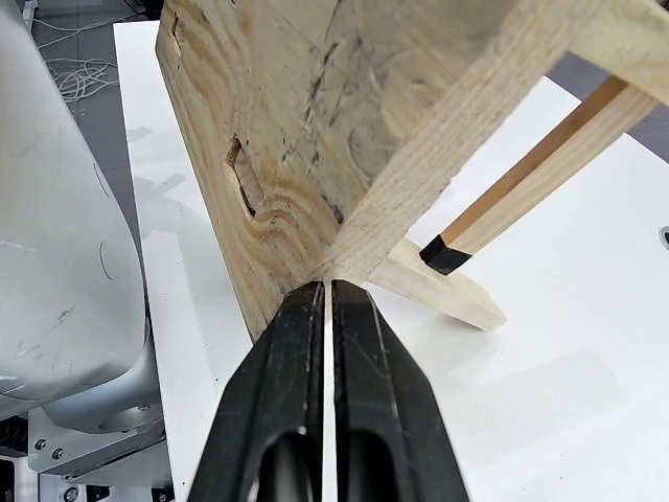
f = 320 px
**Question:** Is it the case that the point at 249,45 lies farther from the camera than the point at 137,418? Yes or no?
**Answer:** No.

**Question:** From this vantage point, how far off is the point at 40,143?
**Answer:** Approx. 4.9 inches.

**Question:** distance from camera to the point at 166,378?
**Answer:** Approx. 8.8 inches.

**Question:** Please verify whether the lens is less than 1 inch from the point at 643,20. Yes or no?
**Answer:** No.

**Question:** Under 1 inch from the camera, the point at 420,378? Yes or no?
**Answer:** No.

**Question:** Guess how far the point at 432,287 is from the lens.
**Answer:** Approx. 7.6 inches.

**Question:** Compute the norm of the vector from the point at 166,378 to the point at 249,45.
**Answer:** Approx. 8.2 inches.

